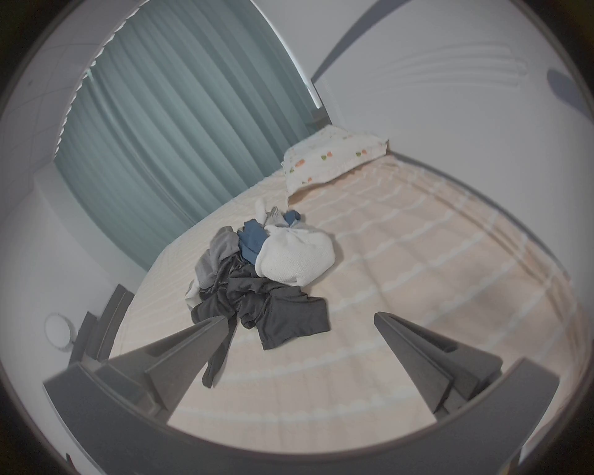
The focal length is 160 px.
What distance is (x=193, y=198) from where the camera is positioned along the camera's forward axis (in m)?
1.530

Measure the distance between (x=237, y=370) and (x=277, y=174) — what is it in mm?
1060

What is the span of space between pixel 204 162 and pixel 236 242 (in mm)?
1405

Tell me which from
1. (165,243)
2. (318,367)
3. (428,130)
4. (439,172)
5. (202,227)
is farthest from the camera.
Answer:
(165,243)

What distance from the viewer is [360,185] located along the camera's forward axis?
1.562ft

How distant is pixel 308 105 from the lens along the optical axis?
114.3 cm

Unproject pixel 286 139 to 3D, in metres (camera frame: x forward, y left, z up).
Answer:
(1.316, 0.089, 0.883)

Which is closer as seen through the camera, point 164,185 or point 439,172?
point 439,172

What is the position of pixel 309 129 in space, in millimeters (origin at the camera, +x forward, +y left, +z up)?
(1273, -120, 967)

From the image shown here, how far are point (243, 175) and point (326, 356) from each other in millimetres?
1568

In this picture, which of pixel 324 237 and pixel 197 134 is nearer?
pixel 324 237

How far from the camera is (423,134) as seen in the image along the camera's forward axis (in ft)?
0.937

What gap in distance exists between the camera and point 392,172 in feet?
1.413

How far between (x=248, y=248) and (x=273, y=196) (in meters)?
0.472

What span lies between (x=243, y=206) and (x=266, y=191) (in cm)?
16.5

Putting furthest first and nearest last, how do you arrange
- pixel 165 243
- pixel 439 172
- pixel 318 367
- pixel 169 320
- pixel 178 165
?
1. pixel 165 243
2. pixel 178 165
3. pixel 169 320
4. pixel 439 172
5. pixel 318 367

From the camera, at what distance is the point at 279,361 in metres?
0.233

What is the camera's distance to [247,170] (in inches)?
56.31

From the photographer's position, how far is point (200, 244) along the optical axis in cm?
85.5

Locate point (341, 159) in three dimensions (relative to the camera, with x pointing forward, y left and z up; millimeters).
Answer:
(544, -166, 285)

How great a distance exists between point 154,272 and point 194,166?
104.4cm

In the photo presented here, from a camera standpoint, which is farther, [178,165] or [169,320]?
[178,165]

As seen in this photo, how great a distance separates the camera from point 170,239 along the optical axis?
1813mm
